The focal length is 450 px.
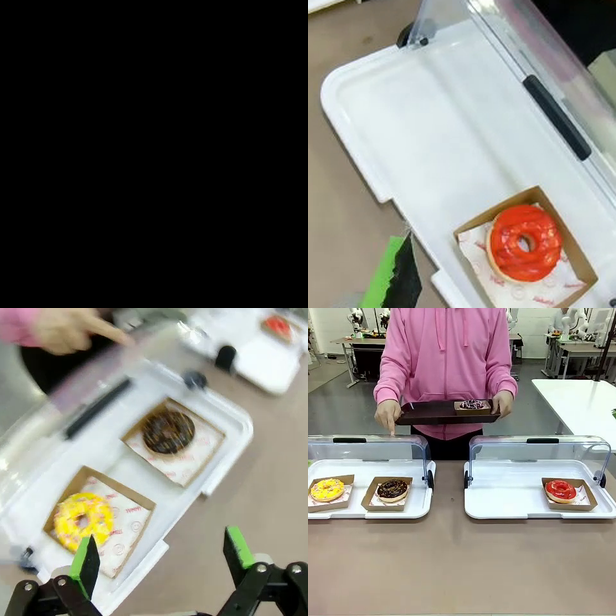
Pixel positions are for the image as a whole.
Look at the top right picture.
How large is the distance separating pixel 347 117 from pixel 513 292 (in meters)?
0.29

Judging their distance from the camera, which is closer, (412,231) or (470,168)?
(412,231)

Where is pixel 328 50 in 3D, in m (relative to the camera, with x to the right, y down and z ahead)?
(-0.188, -0.139, 0.595)

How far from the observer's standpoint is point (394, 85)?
0.59 metres

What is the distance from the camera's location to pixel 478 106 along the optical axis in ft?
2.01

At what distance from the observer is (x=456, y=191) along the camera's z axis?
0.56m

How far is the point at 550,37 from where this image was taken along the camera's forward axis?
0.46 m

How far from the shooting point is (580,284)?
0.53 meters

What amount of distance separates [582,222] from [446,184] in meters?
0.19

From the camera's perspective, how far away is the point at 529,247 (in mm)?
524

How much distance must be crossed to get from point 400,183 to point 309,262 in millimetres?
145

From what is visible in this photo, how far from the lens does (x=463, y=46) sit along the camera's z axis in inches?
25.58

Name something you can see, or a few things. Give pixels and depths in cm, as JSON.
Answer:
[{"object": "red donut", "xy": [525, 244], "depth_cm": 52.5}]

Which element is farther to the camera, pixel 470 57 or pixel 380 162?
pixel 470 57

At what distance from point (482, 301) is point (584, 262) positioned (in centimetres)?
13.5

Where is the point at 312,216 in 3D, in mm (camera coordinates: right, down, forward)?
(-176, 74, 506)

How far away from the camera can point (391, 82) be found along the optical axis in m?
0.59

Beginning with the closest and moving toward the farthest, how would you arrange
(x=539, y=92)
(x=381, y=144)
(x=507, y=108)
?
(x=539, y=92) < (x=381, y=144) < (x=507, y=108)
